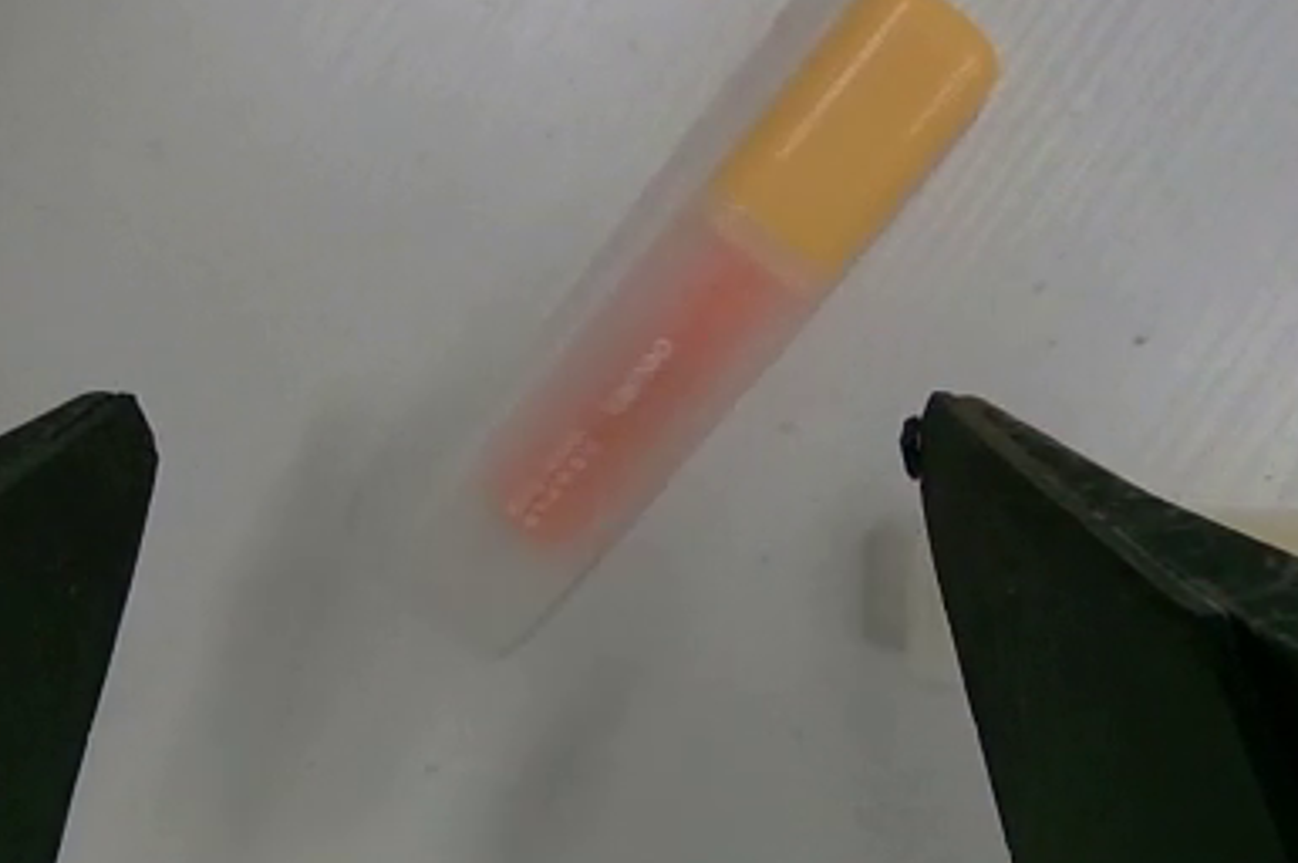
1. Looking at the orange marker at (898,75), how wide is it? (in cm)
The orange marker at (898,75): about 2.4 cm.
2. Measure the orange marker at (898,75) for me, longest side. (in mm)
About 118 mm, I think.
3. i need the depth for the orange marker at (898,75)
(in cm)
The depth is 18.6 cm.
